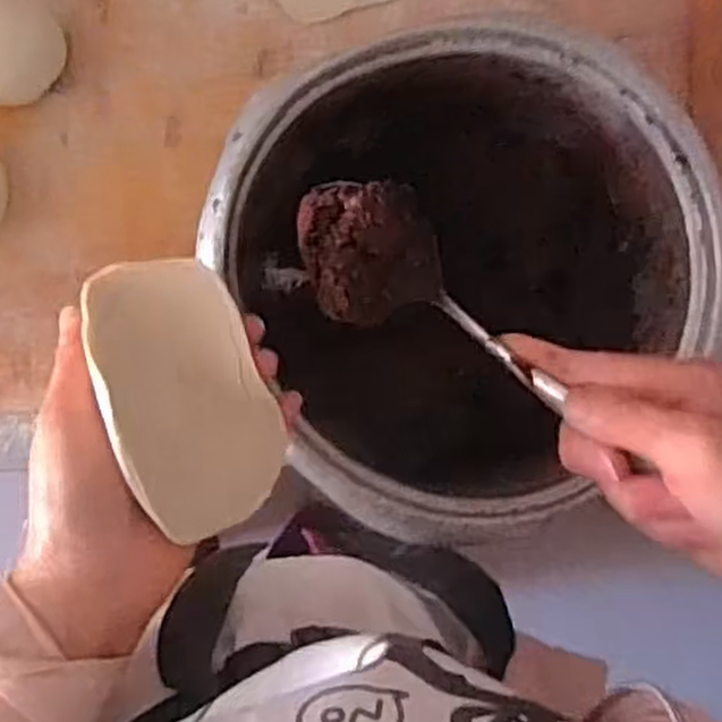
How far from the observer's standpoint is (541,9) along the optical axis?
1.936 feet

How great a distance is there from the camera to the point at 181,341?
369 millimetres

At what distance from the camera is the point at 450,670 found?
0.29 m

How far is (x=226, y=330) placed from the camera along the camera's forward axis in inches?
14.45

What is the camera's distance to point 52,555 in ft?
1.03

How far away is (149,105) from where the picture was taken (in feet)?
1.80

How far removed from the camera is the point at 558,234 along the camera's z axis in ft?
1.67

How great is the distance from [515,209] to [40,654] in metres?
0.36

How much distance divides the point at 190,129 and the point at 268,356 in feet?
0.82

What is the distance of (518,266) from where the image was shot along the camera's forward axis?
0.52 m

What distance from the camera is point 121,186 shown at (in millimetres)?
546

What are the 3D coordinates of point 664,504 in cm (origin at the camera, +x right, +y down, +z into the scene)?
(11.7, 5.4, 35.3)

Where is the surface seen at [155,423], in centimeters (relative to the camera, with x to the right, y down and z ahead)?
(-9.1, 2.5, 36.0)

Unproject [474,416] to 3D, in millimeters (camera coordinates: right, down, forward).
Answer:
(58, 27, 467)
